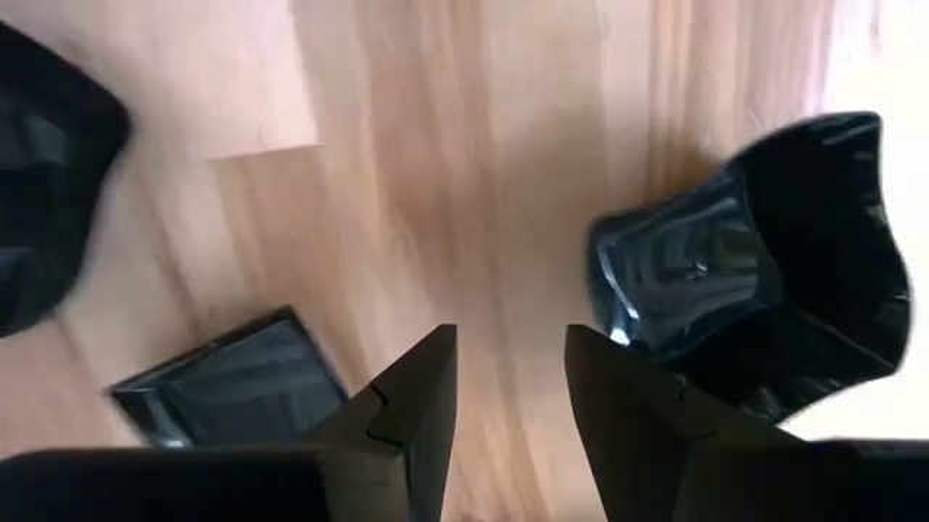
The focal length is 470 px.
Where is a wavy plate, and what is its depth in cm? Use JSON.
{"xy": [755, 254], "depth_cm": 15.4}
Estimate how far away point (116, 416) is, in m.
0.147
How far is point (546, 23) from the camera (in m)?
0.134
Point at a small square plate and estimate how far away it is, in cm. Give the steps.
Position in the image: (232, 379)
Opposite edges: (147, 439), (322, 357)
Span in pixels = √((322 − 147)² + (439 − 357)²) = 193 px
Actual span ≈ 6.3 cm
Depth = focal length × actual span ÷ span in pixels = 470 × 6.3 ÷ 193 = 15.3 cm
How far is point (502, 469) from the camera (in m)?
0.175
